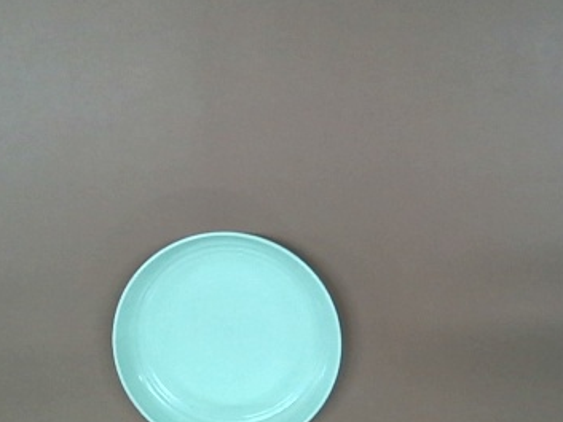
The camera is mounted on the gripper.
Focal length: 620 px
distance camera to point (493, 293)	21 inches
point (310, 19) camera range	21 inches
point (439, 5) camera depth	20 inches
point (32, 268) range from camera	22 inches
